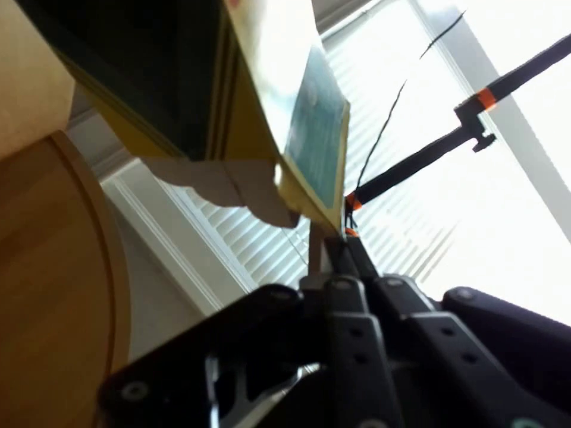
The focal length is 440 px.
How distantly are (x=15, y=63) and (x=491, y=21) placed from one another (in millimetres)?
1026

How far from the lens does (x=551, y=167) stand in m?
1.137

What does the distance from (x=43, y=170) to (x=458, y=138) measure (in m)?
0.580

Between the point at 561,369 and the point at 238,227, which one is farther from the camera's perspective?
the point at 238,227

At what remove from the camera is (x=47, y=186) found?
0.527 m

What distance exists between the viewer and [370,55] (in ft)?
3.238

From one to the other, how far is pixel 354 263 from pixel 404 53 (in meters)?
1.001

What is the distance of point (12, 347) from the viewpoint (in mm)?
488

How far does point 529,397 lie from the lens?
7.7 cm

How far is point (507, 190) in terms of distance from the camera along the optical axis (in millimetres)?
1149

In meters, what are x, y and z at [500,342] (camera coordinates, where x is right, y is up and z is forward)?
(0.053, -0.032, 0.112)

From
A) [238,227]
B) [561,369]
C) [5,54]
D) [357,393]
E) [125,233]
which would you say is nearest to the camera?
[357,393]

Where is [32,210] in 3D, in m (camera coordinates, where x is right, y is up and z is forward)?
(-0.308, 0.005, 0.516)

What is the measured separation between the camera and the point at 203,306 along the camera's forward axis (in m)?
0.681

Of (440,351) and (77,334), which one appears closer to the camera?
(440,351)

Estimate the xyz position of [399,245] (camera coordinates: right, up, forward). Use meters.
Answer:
(0.252, -0.071, 0.982)

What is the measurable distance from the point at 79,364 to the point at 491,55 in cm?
106.3

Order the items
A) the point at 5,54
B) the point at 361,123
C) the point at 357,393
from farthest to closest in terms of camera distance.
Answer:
1. the point at 361,123
2. the point at 5,54
3. the point at 357,393

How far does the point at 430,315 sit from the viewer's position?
0.105 m

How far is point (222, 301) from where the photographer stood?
2.308 feet

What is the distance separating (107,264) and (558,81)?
1.083 meters

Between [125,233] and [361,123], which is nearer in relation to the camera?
[125,233]

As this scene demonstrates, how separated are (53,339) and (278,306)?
0.499 meters
